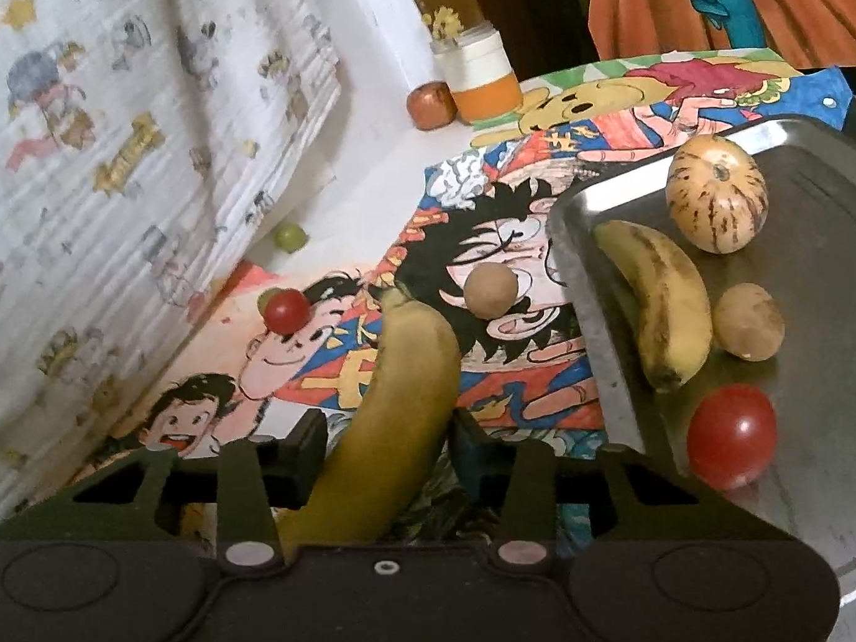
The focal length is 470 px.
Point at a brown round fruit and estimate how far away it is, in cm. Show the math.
Position in the image: (491, 287)
Opposite edges: (490, 262), (490, 321)
Size in pixels = 321 - 262 = 59 px
True size ≈ 2.8 cm
Distance = focal length * true size / size in pixels = 470 * 2.8 / 59 = 22.3 cm
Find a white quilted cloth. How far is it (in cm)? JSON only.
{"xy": [71, 128], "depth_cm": 24.0}
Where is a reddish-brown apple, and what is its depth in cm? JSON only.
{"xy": [432, 104], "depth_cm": 52.8}
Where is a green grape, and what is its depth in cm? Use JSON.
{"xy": [290, 237], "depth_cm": 41.7}
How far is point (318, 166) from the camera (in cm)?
46.7
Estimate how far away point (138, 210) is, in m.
0.29
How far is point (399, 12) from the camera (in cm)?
53.3
